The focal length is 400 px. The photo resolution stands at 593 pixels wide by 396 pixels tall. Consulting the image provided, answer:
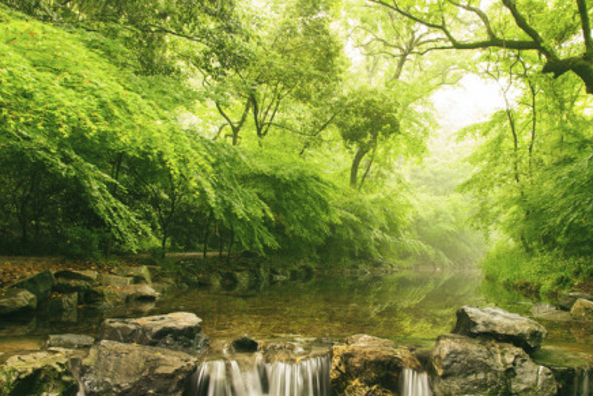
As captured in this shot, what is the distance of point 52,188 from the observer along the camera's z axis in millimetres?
11587

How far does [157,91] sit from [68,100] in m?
4.13

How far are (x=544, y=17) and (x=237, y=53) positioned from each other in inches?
369

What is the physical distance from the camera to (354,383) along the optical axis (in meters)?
4.35

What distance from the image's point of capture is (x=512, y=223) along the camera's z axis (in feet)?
43.5

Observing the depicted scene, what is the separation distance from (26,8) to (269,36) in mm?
7782

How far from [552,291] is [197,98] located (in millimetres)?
10842

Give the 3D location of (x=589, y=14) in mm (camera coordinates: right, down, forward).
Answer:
(8549, -5256, 11689)

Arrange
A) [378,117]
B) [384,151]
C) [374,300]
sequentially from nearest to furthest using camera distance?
1. [374,300]
2. [378,117]
3. [384,151]

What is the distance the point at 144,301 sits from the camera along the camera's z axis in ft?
29.3

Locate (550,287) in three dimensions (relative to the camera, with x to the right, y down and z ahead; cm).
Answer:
(713, 252, 1045)

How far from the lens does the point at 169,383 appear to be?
4262 millimetres

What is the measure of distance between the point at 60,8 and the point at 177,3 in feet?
9.03

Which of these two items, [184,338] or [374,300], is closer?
[184,338]

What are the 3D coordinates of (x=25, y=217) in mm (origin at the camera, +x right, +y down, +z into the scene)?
(-7191, 607, 11438)

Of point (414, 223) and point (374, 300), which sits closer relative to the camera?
point (374, 300)

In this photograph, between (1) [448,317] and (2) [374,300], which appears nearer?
(1) [448,317]

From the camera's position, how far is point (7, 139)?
6648 millimetres

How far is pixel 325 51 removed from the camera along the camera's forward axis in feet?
52.5

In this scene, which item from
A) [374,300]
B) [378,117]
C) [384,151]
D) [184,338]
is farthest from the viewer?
[384,151]

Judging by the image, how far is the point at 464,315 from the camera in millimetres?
5311

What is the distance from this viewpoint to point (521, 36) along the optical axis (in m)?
13.7

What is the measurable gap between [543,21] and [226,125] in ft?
43.9
